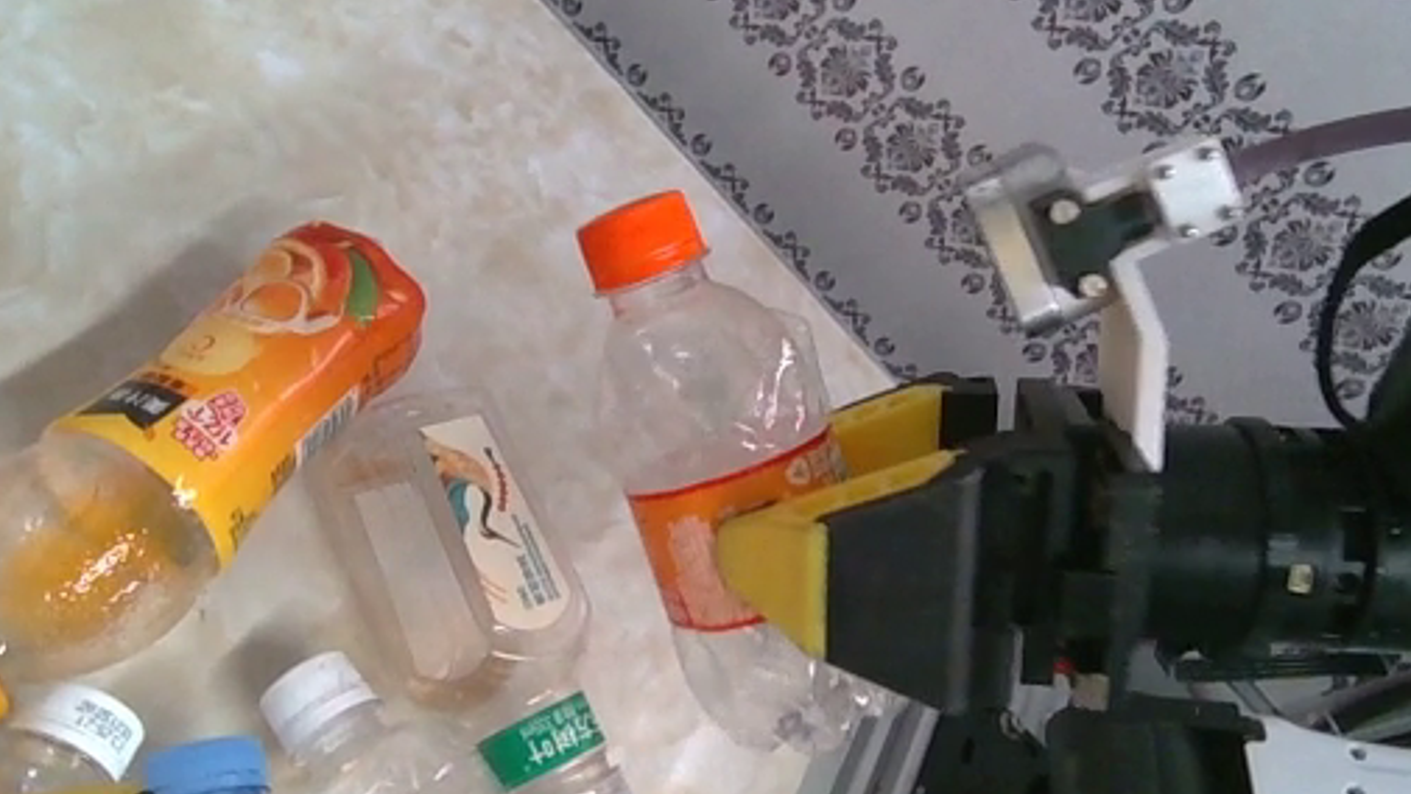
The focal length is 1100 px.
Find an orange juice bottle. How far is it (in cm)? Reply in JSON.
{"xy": [88, 543], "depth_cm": 29.3}
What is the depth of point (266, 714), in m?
0.336
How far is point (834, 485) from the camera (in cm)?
26.9
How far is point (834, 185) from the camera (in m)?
0.688
